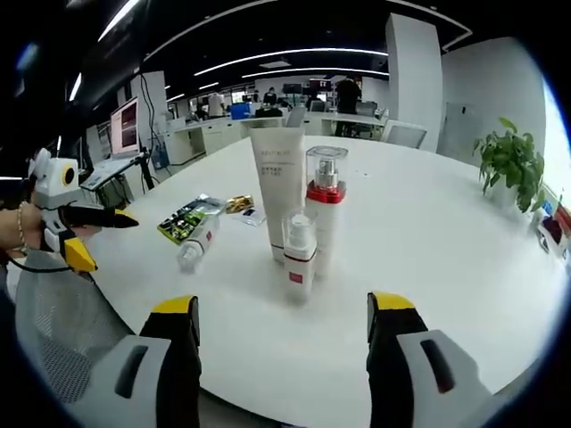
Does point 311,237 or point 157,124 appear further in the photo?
point 157,124

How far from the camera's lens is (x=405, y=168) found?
1.945 ft

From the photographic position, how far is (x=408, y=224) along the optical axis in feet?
1.080

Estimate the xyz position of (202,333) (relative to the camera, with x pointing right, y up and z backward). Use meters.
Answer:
(-0.099, -0.146, -0.184)

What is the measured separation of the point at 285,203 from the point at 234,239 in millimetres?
156

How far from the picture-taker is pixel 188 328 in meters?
0.068

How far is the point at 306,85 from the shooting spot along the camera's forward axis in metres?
4.682

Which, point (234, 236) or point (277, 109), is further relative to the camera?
point (277, 109)

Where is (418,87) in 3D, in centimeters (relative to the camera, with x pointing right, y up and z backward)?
(189.2, 177.4, -165.7)

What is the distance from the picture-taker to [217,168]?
67.1 cm

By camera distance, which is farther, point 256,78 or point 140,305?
point 256,78

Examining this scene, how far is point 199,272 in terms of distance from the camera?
0.884 feet

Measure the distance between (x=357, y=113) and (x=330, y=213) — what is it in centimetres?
391.6

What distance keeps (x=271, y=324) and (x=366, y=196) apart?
0.361 meters

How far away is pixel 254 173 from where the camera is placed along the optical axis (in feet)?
1.945

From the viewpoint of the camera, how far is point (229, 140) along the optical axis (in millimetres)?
2682

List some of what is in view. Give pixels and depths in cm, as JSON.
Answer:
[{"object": "table", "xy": [428, 232], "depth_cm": 30.1}]

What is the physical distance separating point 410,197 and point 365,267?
0.958ft
